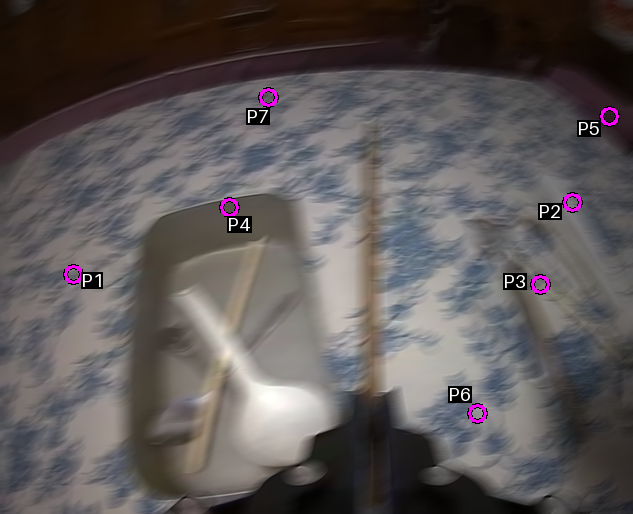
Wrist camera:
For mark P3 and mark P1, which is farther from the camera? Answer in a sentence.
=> Of mark P3 and mark P1, the one sitting further away is mark P1.
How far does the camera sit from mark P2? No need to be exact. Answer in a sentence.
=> The distance between the lens and mark P2 is 14 cm.
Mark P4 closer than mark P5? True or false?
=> true
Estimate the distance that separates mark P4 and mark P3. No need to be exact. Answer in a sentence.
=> The real-world distance between mark P4 and mark P3 is approximately 27 cm.
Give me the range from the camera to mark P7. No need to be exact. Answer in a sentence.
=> By my estimate, mark P7 is 54 cm from the camera.
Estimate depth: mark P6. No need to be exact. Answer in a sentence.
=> The z-distance from the camera to mark P6 is 21 cm.
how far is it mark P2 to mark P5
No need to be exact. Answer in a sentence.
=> Between mark P2 and mark P5, the distance is 103 cm.
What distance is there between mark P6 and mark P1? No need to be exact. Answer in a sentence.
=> As the crow flies, mark P6 to mark P1 is 39 cm.
